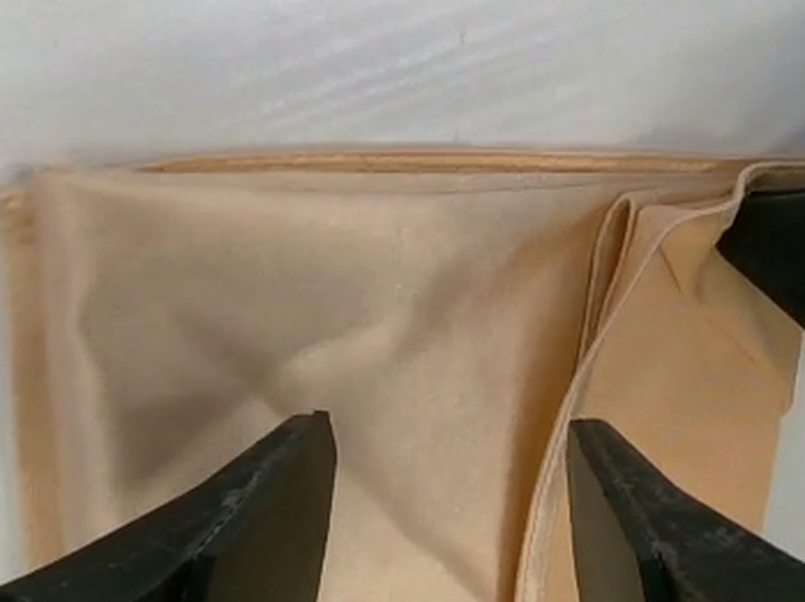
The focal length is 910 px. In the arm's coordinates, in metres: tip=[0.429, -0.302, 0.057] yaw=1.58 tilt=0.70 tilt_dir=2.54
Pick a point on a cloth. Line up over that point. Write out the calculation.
Cloth: at (460, 303)
Where the gripper would land: (365, 353)
Error right in the image ≈ 0.021 m
Error up in the image ≈ 0.008 m
Image right, in the arm's axes = (cos(yaw), sin(yaw)) = (cos(1.58), sin(1.58)) = (-0.009, 1.000)
Image up, in the arm's axes = (-sin(yaw), cos(yaw)) = (-1.000, -0.009)
Move = error right × image right + error up × image up = 0.021 × (-0.009, 1.000) + 0.008 × (-1.000, -0.009) = (-0.008, 0.021) m
Goal = tip + move = (0.429, -0.302) + (-0.008, 0.021) = (0.421, -0.281) m
Length of the move = √((-0.008)² + 0.021²) = 0.022 m
Lined up before the move (within 0.02 m)? 0.022 ≥ 0.02, so no
